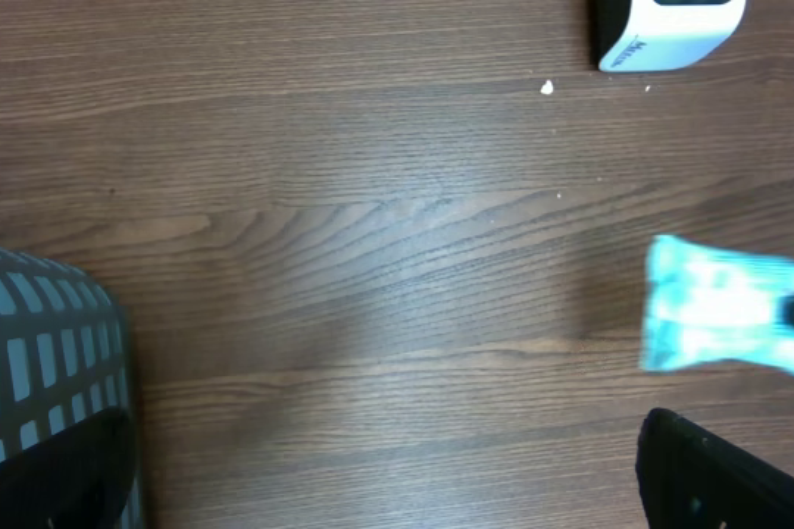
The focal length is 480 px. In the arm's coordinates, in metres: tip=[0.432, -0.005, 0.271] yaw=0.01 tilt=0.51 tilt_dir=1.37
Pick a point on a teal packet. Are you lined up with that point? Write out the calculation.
Teal packet: pixel (719, 288)
Spot straight below the gripper: (336, 322)
Offset right in the image ≈ 0.240 m
Offset up in the image ≈ 0.030 m
Image right, in the arm's axes = (cos(yaw), sin(yaw)) = (cos(0.01), sin(0.01)) = (1.000, 0.010)
Image up, in the arm's axes = (-sin(yaw), cos(yaw)) = (-0.010, 1.000)
Move = offset right * image right + offset up * image up = 0.240 * (1.000, 0.010) + 0.030 * (-0.010, 1.000) = (0.240, 0.032) m
Goal = tip + move = (0.432, -0.005) + (0.240, 0.032) = (0.672, 0.027) m
Length of the move = sqrt(0.240^2 + 0.032^2) = 0.242 m
Lined up (within 0.02 m)? 0.242 >= 0.02, so no
